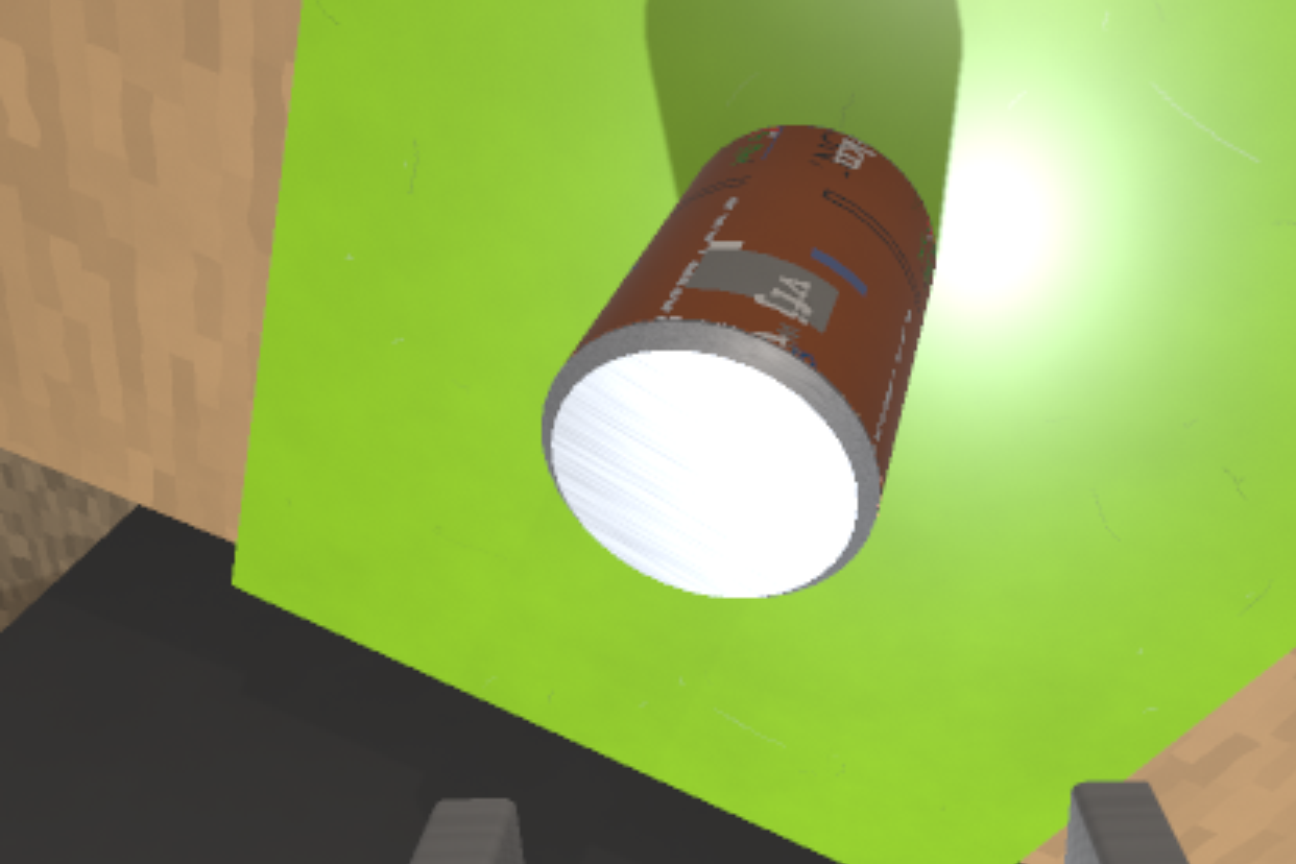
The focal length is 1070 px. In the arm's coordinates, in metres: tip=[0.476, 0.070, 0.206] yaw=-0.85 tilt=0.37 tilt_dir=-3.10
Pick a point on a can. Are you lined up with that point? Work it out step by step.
Can: at (749, 370)
Going straight down, the gripper lands at: (948, 203)
Gap right in the image ≈ -0.028 m
Gap up in the image ≈ 0.014 m (measured parallel to the ground, though from here the point appears below the landing spot)
Image right, in the arm's axes = (cos(yaw), sin(yaw)) = (cos(-0.85), sin(-0.85)) = (0.660, -0.751)
Image up, in the arm's axes = (-sin(yaw), cos(yaw)) = (0.751, 0.660)
Move = gap right × image right + gap up × image up = -0.028 × (0.660, -0.751) + 0.014 × (0.751, 0.660) = (-0.008, 0.030) m
Goal = tip + move = (0.476, 0.070) + (-0.008, 0.030) = (0.468, 0.100) m
Distance to move = √((-0.008)² + 0.030²) = 0.031 m
Lined up (within 0.02 m)? 0.031 ≥ 0.02, so no
